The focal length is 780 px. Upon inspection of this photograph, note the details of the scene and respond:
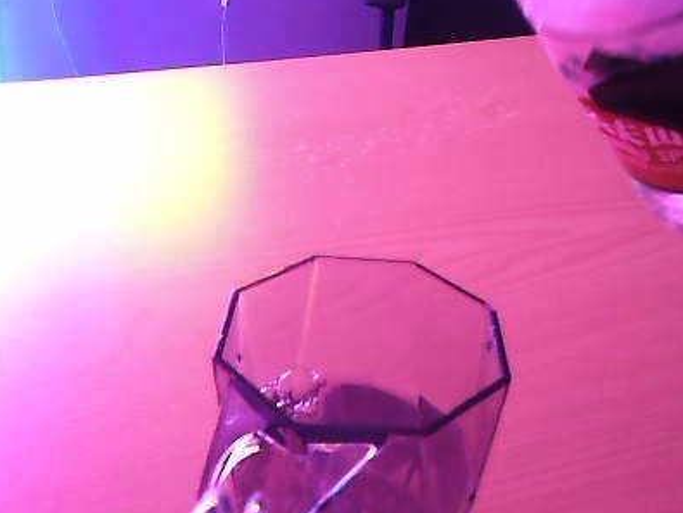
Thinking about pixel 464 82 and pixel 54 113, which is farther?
pixel 464 82

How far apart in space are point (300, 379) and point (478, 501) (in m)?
0.090

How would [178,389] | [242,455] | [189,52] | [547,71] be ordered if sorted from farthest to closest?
[189,52]
[547,71]
[178,389]
[242,455]

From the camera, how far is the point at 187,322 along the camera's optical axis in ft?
1.269

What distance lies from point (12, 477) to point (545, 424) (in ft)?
0.704

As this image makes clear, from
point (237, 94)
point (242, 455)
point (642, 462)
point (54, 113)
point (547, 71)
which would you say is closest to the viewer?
point (242, 455)

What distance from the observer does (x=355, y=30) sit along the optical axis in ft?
6.491

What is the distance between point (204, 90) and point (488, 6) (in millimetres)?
1237

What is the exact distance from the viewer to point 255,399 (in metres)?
0.191

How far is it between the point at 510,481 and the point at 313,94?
0.433 meters

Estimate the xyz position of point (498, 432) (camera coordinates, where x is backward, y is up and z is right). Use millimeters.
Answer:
(-333, -73, 65)

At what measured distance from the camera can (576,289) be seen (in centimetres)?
42.8

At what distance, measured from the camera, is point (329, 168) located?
1.785ft

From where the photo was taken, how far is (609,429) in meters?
0.338

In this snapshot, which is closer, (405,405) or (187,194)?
(405,405)

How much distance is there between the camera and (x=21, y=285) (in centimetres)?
40.7

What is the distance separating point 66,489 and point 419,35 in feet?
5.375

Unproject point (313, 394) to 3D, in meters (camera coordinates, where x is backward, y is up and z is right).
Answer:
(-0.267, -0.046, -0.009)

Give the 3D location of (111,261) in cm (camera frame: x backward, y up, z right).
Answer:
(-43.0, -0.3, -12.7)

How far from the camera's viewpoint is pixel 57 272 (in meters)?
0.420

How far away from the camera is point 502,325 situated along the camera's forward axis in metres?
0.397

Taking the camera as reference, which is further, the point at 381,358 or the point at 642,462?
the point at 642,462

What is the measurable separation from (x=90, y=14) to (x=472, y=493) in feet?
5.698
